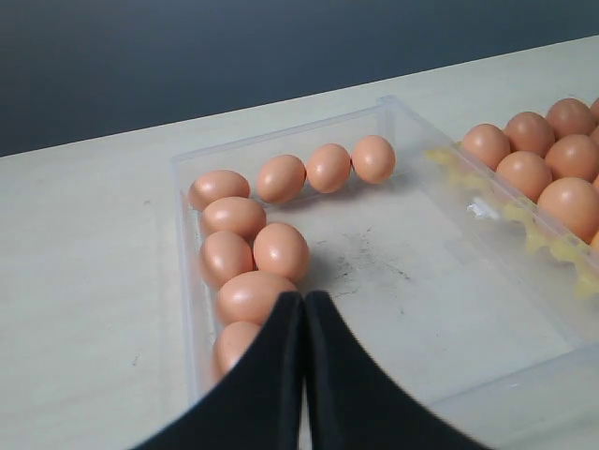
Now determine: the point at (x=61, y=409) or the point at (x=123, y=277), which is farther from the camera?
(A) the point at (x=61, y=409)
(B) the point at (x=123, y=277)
B
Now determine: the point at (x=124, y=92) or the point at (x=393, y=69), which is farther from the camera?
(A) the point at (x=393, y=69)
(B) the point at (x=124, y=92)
A
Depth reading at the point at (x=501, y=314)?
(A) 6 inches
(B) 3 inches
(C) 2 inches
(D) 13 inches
D
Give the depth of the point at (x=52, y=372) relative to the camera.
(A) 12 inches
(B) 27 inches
A
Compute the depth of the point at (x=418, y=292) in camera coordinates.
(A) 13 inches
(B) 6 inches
A
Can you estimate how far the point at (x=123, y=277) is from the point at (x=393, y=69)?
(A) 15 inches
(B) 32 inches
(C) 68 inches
B
